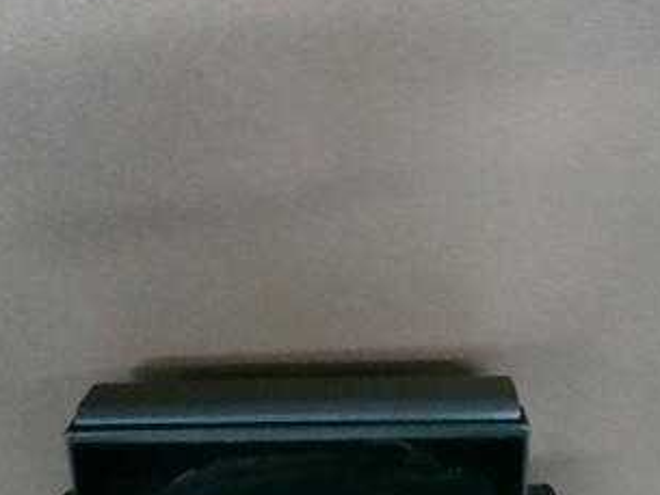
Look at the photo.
Prompt: What's the depth of pixel (245, 372) in this frame in mm?
Response: 150

Prompt: Say the depth of pixel (260, 465). In mm, please.
Response: 131

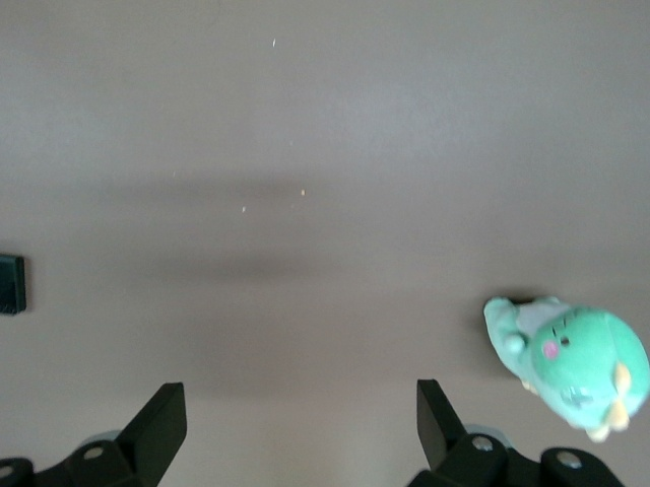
Prompt: What's the depth of the green plush toy at (573, 363) in this frame in mm?
Response: 379

Prompt: Say the depth of pixel (423, 378). In mm, please.
Response: 563

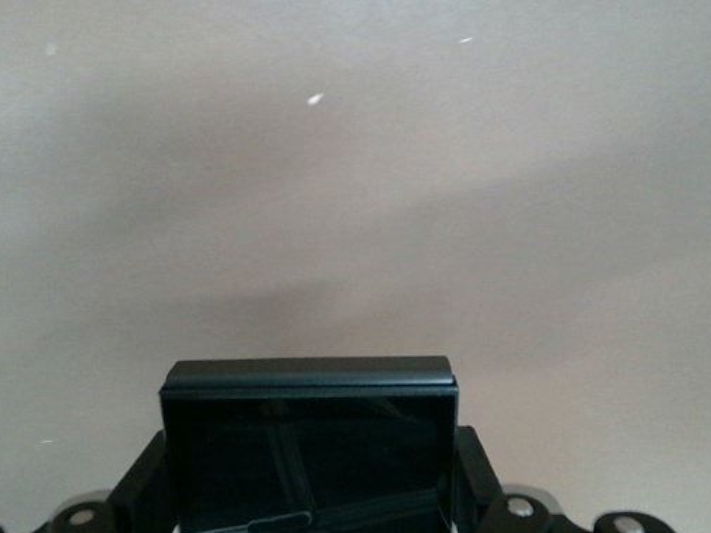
Prompt: What's the depth of pixel (683, 214) in this frame in mm?
Response: 242

Prompt: Say the depth of the black phone at (308, 448). In mm, please.
Response: 136

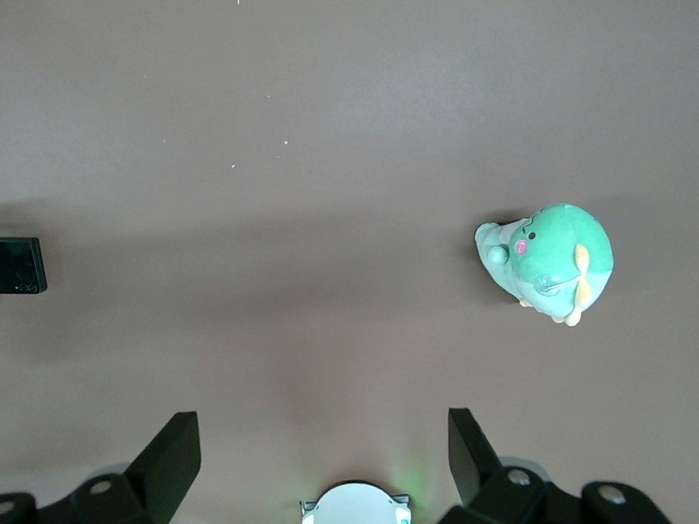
Prompt: What's the depth of the green plush toy at (552, 263) in this frame in mm?
Response: 432

Prompt: Say the depth of pixel (370, 361). In mm, please.
Response: 654

